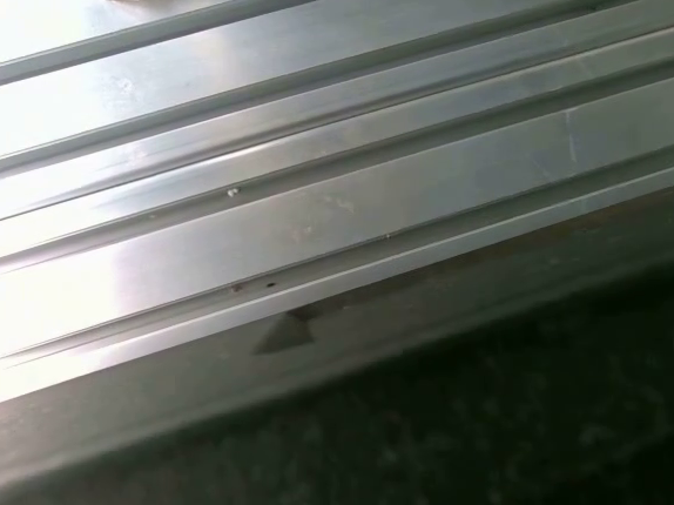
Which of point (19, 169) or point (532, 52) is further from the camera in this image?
point (532, 52)

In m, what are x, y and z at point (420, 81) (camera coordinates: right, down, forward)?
(0.037, -0.075, 0.206)

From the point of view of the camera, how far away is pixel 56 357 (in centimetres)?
19.5

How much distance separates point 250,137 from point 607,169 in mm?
166

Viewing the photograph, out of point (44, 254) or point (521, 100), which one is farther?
point (521, 100)

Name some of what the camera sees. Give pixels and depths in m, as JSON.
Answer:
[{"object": "ribbed metal table", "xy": [301, 197], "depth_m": 0.203}]

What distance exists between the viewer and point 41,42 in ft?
0.635

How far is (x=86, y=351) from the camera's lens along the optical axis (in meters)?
0.197

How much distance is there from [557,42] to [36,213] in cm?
24.0

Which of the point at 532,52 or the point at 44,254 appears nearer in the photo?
the point at 44,254

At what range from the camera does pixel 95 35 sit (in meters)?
0.195

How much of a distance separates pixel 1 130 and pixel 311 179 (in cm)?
13.2

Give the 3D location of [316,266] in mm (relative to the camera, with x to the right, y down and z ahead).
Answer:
(-9, 6, 208)

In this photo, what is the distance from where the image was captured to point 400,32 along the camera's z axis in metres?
0.207

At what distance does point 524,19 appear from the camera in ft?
0.694

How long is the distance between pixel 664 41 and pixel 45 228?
0.289 m

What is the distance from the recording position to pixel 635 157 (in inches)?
8.73

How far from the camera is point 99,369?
0.198 metres
